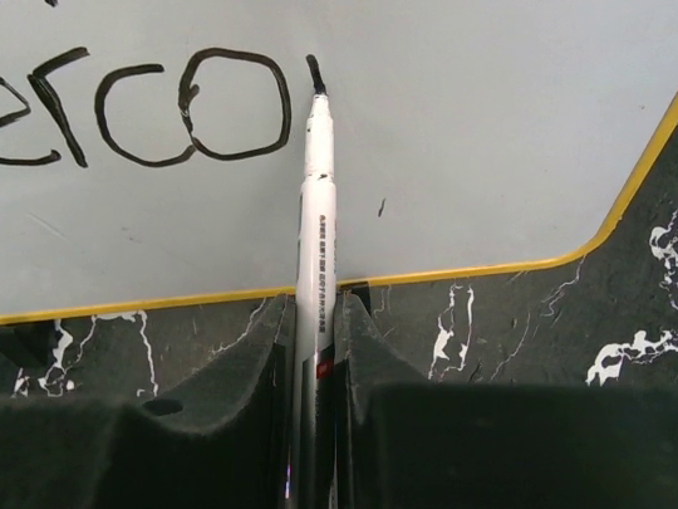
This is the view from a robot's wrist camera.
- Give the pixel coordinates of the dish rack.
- not in view
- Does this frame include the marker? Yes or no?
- yes
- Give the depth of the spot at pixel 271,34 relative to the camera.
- 14.6 cm
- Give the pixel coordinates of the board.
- 515,84
